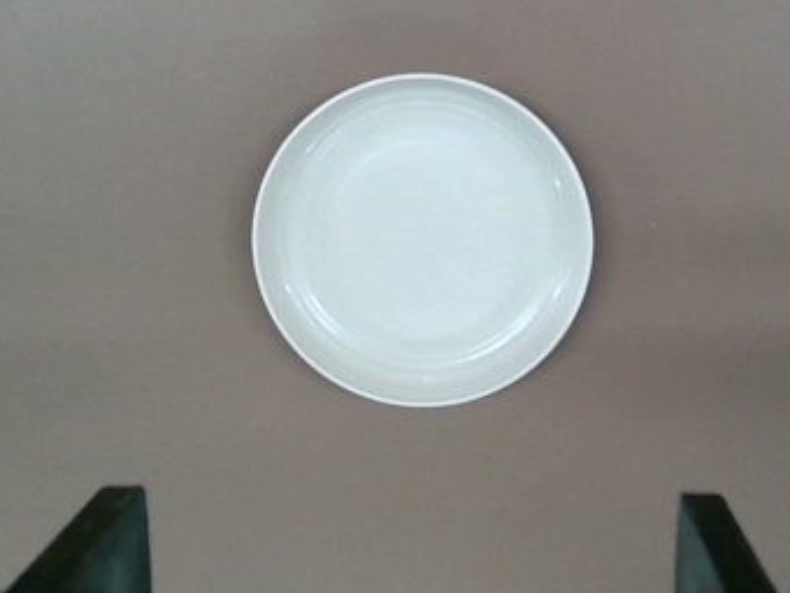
1. For this frame, decide whether the end effector is aligned with the beige plate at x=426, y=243 to within 1.1 centimeters.
no
2. What's the approach-axis offset to the beige plate from the fingertips? Round it.
38 centimeters
